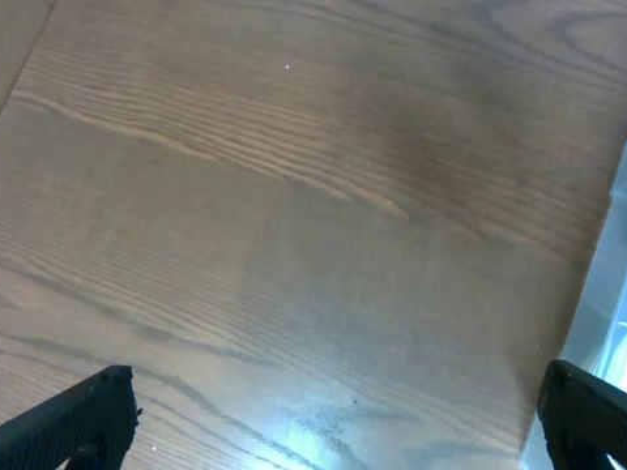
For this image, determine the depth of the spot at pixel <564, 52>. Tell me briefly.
About 440 millimeters.

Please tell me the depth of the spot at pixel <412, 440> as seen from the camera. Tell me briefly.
It's about 390 millimeters away.

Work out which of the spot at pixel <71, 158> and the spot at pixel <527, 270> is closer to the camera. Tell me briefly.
Looks like the spot at pixel <527, 270>.

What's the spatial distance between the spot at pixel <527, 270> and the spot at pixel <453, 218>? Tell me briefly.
Around 86 millimeters, point to point.

